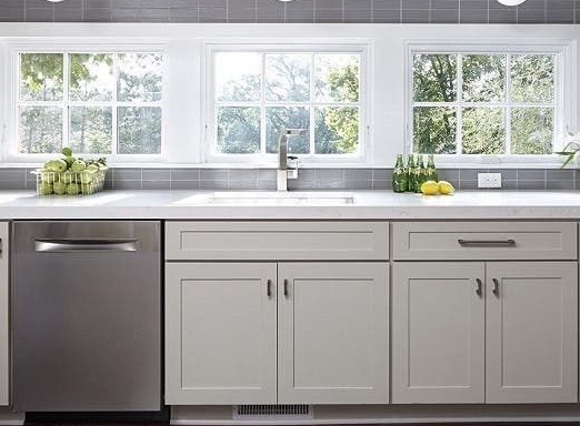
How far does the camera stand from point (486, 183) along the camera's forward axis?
10.8 ft

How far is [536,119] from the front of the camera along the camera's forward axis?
3378mm

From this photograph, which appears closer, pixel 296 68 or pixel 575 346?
pixel 575 346

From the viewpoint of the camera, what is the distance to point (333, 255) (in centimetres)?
256

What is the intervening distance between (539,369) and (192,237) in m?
1.47

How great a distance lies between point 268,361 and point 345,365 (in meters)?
0.30

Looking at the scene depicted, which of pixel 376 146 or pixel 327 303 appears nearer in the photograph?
pixel 327 303

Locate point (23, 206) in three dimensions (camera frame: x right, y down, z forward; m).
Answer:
(-1.03, -0.02, 2.53)

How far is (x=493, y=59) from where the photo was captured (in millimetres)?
3355

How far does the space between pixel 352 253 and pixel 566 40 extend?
170cm

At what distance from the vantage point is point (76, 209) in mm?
2518

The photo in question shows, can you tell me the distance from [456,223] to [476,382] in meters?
0.64

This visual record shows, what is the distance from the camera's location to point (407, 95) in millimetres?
3315

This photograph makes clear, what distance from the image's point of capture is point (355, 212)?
2.53 m

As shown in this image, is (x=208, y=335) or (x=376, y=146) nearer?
(x=208, y=335)

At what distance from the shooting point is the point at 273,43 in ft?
10.8

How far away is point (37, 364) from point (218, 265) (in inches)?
32.0

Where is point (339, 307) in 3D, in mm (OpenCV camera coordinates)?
(195, 374, 2576)

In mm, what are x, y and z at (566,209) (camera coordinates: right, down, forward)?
(1077, -15, 2549)

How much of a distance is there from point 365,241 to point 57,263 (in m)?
1.20

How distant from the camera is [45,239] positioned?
2.54m
